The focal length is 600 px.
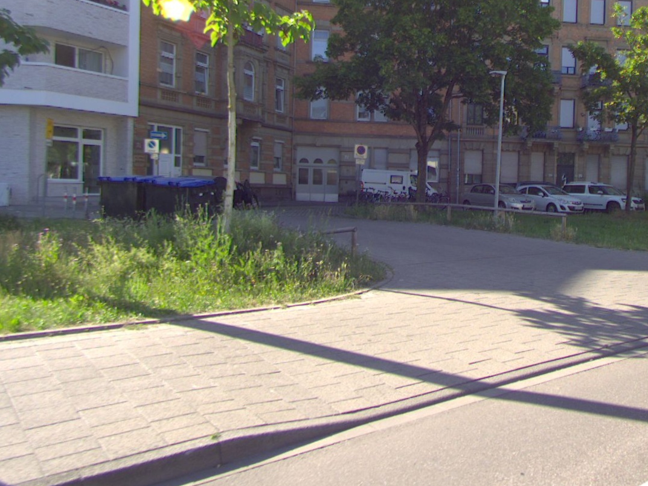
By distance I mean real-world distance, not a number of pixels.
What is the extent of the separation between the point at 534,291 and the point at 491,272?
1509 mm

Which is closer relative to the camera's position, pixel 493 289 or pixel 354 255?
pixel 493 289

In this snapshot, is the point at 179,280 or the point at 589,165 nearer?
the point at 179,280

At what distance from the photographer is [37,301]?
7.02 m

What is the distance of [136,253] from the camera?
27.8 ft

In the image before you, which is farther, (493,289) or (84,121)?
(84,121)

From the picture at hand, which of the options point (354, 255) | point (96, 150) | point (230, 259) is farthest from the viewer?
point (96, 150)

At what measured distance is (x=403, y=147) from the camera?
38.9m

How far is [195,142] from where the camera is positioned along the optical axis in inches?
1240

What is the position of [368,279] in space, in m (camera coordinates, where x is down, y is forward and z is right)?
(0.49, 8.49, 0.64)

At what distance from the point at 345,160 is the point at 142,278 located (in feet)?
105

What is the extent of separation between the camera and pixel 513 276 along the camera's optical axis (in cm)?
917

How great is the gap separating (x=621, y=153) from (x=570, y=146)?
379 cm

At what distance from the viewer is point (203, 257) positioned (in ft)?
26.9

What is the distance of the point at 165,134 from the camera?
2738 cm

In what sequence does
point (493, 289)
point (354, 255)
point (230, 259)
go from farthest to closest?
point (354, 255)
point (230, 259)
point (493, 289)

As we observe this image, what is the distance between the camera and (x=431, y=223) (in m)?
19.2

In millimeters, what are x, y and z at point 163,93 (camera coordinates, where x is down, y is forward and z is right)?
(-6855, 29281, -7481)

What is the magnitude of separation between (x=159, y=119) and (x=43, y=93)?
18.5 ft

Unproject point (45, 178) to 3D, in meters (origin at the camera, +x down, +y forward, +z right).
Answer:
(-2.61, 26.24, -11.24)

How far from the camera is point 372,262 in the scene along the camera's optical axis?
413 inches

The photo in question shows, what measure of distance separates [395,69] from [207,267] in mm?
13690

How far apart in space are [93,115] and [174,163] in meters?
4.37
